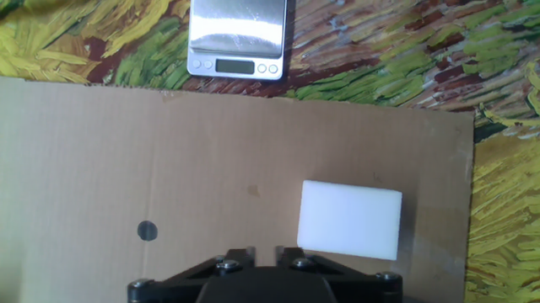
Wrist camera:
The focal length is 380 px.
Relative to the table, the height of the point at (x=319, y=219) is 3 centimetres.
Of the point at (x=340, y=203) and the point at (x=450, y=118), the point at (x=340, y=203) is higher.
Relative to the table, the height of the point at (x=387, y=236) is 4 centimetres.
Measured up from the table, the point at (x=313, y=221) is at 3 centimetres.
